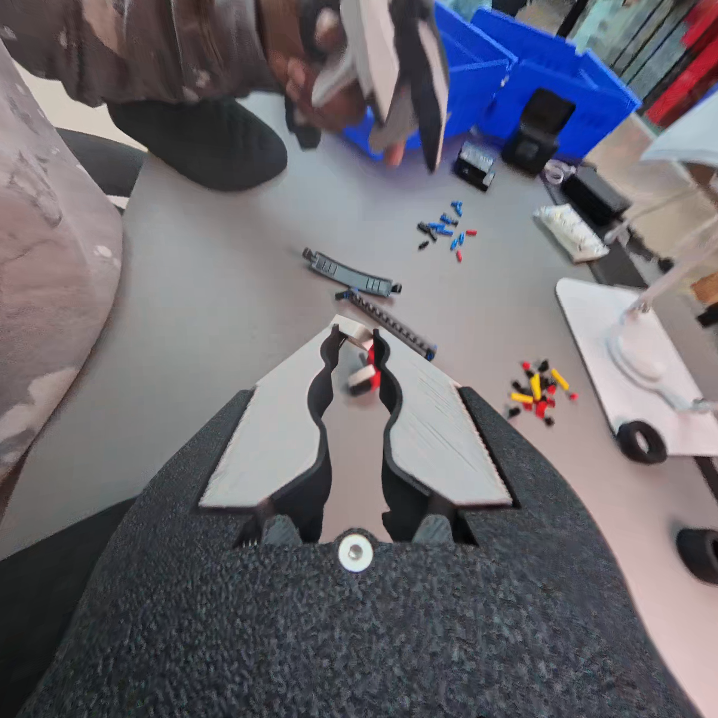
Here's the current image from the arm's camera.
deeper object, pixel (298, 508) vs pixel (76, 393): Pixel (76, 393)
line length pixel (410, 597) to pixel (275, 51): 13.6 in
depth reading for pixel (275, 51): 9.3 in
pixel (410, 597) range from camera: 1.8 in
